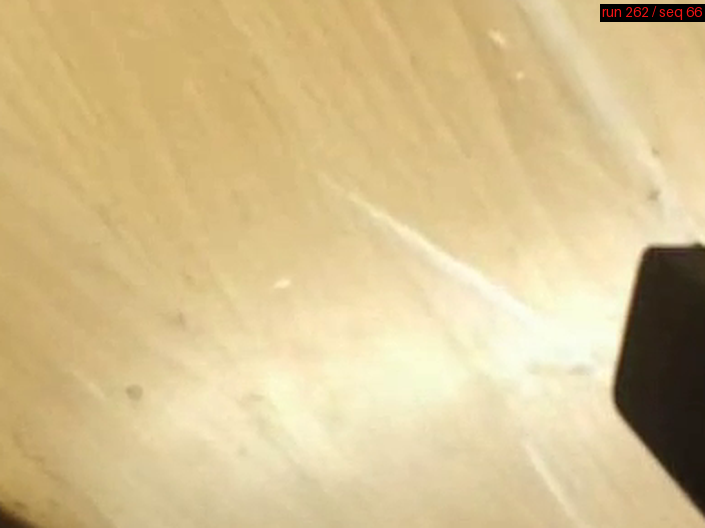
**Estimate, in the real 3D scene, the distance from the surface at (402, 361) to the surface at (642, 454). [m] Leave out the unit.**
0.053

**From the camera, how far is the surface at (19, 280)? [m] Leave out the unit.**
0.261

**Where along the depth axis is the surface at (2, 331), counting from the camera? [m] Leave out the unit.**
0.266

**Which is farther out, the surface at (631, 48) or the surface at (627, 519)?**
surface at (627, 519)

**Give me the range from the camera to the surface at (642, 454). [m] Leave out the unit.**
0.292

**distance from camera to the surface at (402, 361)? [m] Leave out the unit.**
0.277

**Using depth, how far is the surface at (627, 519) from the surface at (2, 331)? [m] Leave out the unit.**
0.135

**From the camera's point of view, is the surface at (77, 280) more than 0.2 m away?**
yes

